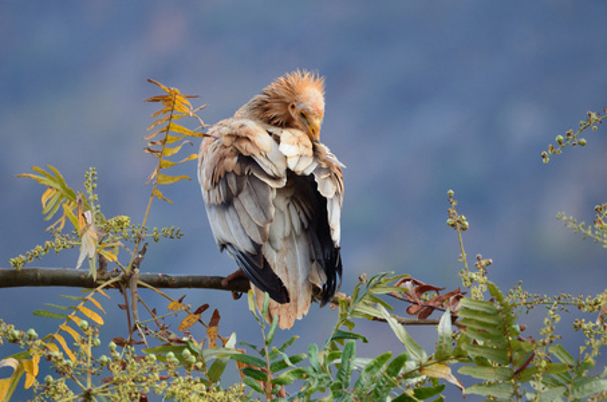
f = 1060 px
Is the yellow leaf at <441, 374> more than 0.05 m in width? No
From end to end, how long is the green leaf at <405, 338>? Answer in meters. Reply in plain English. Probably 0.14 m.
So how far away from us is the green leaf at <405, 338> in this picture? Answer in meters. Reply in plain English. Around 2.12 m.
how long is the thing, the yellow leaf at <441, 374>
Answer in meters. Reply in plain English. 0.08 m, roughly.
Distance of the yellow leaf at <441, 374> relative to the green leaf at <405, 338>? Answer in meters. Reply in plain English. The distance is about 0.10 m.
